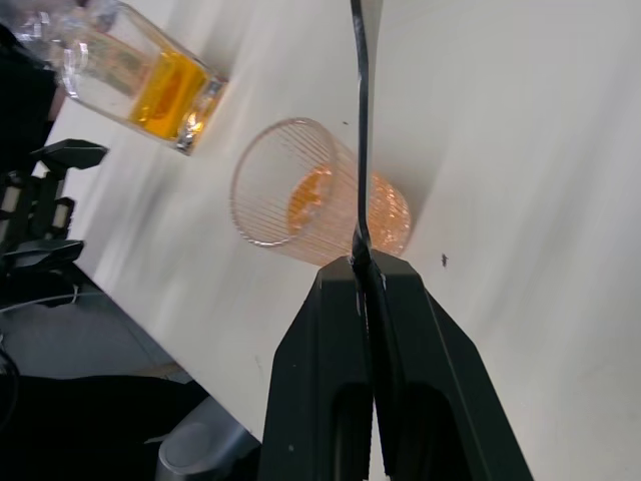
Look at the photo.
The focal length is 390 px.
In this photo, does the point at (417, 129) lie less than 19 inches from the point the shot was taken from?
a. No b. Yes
b

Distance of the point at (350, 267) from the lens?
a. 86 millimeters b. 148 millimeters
a

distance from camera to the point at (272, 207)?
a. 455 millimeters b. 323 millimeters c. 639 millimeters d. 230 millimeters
d

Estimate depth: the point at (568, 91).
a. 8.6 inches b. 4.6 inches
a

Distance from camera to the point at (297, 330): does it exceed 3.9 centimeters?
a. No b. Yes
b

